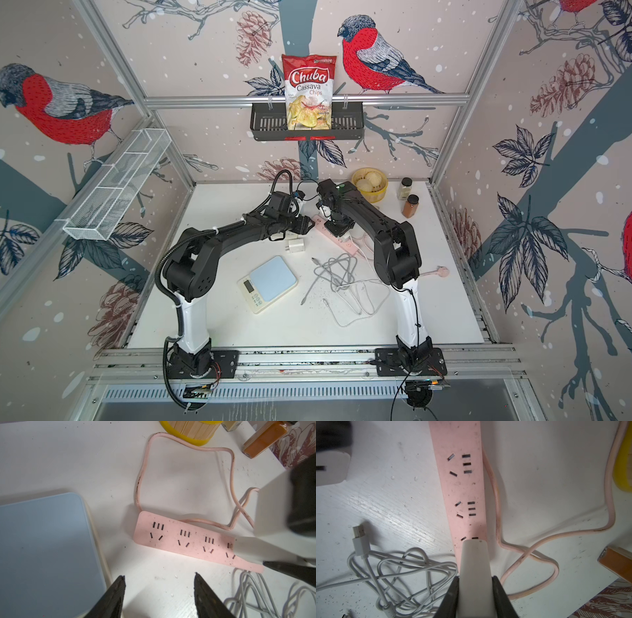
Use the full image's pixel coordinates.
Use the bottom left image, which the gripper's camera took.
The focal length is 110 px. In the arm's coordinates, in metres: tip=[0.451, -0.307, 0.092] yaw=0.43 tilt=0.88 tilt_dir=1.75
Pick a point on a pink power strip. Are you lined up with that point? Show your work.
Pink power strip: at (184, 538)
Going straight down, the gripper lands at: (142, 573)
Error right in the image ≈ 0.054 m
Error up in the image ≈ 0.044 m
Image right, in the arm's axes = (cos(yaw), sin(yaw)) = (cos(0.43), sin(0.43)) = (0.909, 0.417)
Image up, in the arm's axes = (-sin(yaw), cos(yaw)) = (-0.417, 0.909)
Move = error right * image right + error up * image up = 0.054 * (0.909, 0.417) + 0.044 * (-0.417, 0.909) = (0.031, 0.063) m
New position = tip + move = (0.451, -0.307) + (0.031, 0.063) = (0.482, -0.244) m
Length of the move = sqrt(0.031^2 + 0.063^2) = 0.070 m
Lined up (within 0.02 m)? 0.070 >= 0.02, so no
